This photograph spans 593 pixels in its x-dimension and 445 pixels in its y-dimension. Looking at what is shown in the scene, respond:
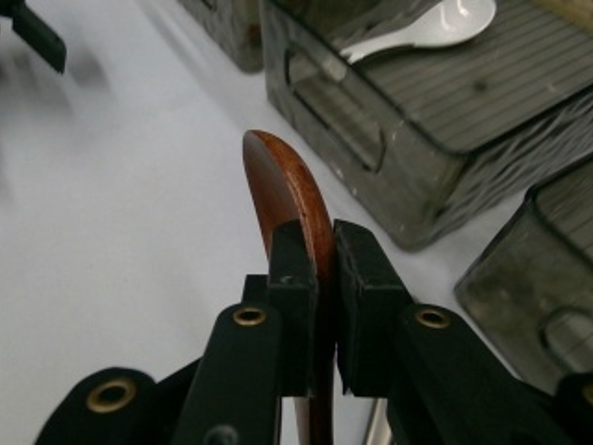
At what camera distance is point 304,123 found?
0.784 feet

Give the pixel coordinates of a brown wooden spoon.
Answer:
(284, 190)

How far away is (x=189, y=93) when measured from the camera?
0.926 feet

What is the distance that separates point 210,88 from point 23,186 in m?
0.138

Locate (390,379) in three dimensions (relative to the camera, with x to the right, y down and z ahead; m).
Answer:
(0.017, 0.029, 0.074)

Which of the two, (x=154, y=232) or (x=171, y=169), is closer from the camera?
(x=154, y=232)

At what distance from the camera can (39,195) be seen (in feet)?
0.771

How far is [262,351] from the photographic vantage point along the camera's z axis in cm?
6.0

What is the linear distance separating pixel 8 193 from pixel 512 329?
0.279 m

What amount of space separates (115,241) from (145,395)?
181mm

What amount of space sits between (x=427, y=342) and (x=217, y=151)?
211mm

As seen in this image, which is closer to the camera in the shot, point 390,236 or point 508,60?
point 390,236

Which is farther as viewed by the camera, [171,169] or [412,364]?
[171,169]

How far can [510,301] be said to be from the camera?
0.161 meters

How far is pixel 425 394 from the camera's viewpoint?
0.058 m

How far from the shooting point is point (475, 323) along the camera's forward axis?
0.192 m

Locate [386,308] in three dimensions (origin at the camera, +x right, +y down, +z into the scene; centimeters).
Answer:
(1.6, 1.5, 7.3)

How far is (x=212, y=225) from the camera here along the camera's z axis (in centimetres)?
22.2
